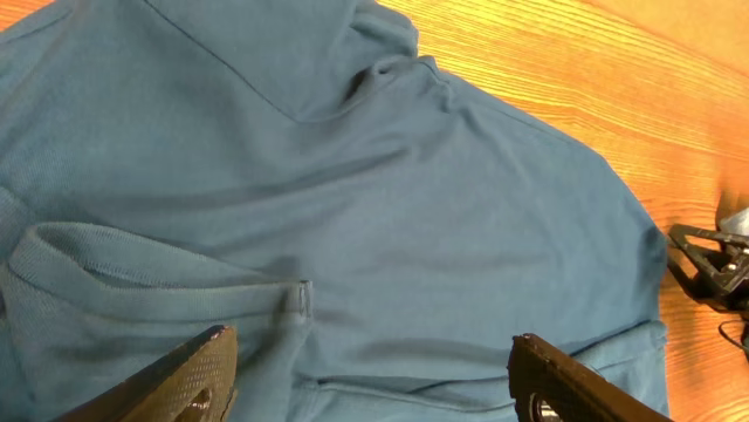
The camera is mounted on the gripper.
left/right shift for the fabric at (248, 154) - 8.8 cm to the left
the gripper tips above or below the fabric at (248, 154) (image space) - below
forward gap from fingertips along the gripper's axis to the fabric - 18.4 cm
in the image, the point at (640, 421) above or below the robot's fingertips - below
